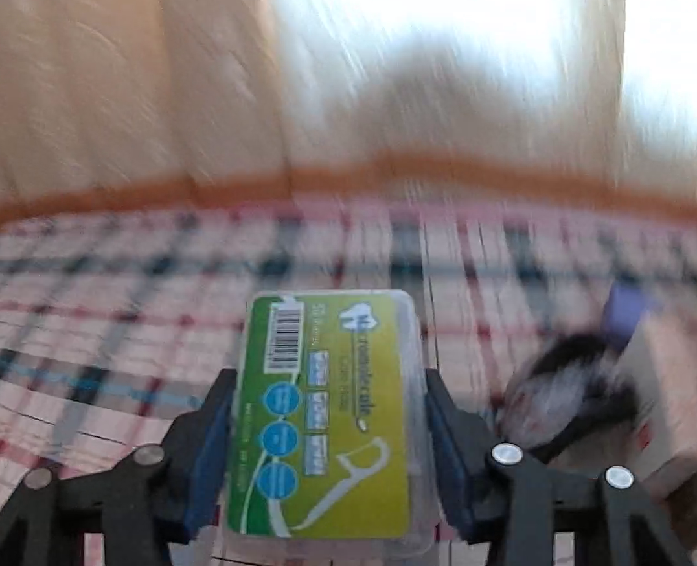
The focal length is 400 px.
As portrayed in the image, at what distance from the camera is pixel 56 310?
223mm

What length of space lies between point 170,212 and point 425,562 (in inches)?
12.55

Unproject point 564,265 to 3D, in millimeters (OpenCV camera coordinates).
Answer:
(155, -12, 253)

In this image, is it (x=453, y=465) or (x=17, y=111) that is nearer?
(x=453, y=465)

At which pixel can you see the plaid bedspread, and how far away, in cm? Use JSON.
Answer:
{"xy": [81, 354], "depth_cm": 19.3}

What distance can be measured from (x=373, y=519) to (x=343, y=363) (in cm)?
4.1

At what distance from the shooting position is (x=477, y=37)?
0.24m

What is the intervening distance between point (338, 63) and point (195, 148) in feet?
0.44

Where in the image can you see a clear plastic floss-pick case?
(327,412)

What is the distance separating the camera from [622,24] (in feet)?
0.63

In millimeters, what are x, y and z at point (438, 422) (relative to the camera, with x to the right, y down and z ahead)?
(22, 34, 92)

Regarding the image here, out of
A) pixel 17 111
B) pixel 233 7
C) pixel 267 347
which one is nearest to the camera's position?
pixel 267 347

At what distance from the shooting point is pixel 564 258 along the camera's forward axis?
26.0 centimetres

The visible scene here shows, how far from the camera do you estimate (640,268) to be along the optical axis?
250 millimetres

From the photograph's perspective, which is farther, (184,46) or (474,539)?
(184,46)

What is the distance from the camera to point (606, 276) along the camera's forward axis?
0.24 metres

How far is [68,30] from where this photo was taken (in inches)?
8.20

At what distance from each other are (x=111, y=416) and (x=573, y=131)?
1.192 ft

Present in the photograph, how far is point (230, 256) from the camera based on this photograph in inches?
10.50
